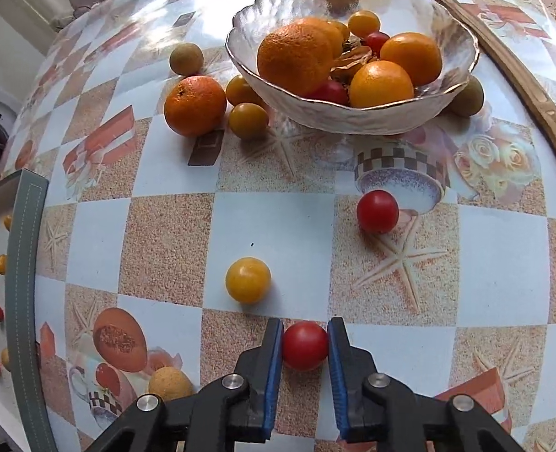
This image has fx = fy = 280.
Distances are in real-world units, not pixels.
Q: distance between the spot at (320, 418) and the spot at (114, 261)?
15.7 centimeters
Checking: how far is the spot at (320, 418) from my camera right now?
11.6 centimeters
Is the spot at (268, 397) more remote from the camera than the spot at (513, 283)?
no
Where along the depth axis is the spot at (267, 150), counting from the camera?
15.5 centimeters
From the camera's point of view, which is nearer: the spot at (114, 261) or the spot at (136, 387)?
the spot at (136, 387)
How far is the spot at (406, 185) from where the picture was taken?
13.4 centimeters
